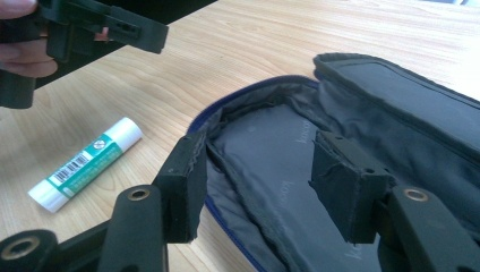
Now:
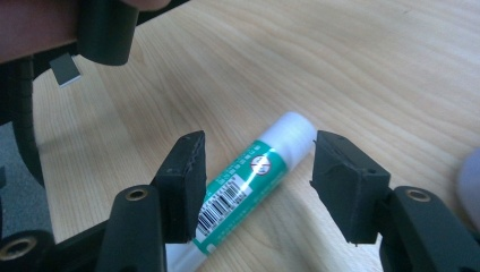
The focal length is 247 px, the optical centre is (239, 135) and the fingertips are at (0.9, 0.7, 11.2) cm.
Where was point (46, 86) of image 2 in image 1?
out of view
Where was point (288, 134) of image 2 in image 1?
[121, 129]
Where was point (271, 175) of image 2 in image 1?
[105, 149]
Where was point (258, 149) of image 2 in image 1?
[100, 137]
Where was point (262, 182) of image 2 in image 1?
[99, 153]
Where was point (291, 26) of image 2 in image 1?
[153, 72]
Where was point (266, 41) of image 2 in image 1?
[136, 83]
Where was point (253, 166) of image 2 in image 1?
[94, 145]
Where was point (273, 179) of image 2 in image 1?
[107, 151]
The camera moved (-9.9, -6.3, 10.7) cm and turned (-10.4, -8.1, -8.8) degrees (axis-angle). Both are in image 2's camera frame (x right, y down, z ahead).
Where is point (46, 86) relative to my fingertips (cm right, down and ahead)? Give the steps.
In image 1: out of view, so can't triangulate
Estimated depth ~ 22.7 cm
Right of the camera ~ -17.9 cm
Down from the camera ~ -4.6 cm
Offset = (right, down, depth) - fingertips = (-17.9, -4.6, 22.7) - (0.9, 0.7, 11.2) = (-18.8, -5.3, 11.5) cm
Between the fingers? no
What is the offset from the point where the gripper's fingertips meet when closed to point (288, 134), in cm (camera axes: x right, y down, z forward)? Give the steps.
In image 1: (121, 129)
Lens distortion: small
Without the rotation = (121, 129) rotated by (10.4, 8.1, 8.8) degrees = (164, 70)
Disparity in x = 164 - 288 = -124 px
Pixels from centre = 164 - 239 = -75 px
Depth = (focal length * move right - pixels from centre * move ahead) / disparity = (247 * (-9.9) - (-75) * 10.7) / (-124) = (-2445.3 - (-802.5)) / (-124) = -1642.8 / (-124) = 13.2 cm
Right of the camera = (x - centre x) * depth / focal length = (288 - 239) * 13.2 / 247 = 2.6 cm
Down from the camera = (y - centre y) * depth / focal length = (134 - 135) * 13.2 / 247 = -0.1 cm
Offset = (right, down, depth) - fingertips = (2.6, -0.1, 13.2) - (0.9, 0.7, 11.2) = (1.7, -0.8, 2.0) cm
Between the fingers? no
